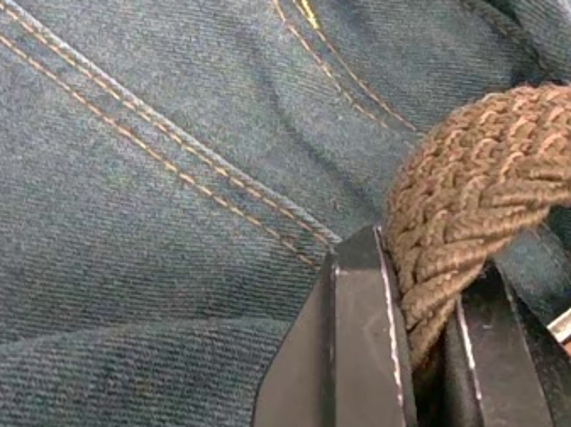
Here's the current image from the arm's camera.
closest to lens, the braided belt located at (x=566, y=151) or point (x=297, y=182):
braided belt located at (x=566, y=151)
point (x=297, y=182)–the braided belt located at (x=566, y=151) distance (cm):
8.8
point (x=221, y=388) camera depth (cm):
11.6
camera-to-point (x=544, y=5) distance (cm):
16.5
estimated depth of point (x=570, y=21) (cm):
16.3
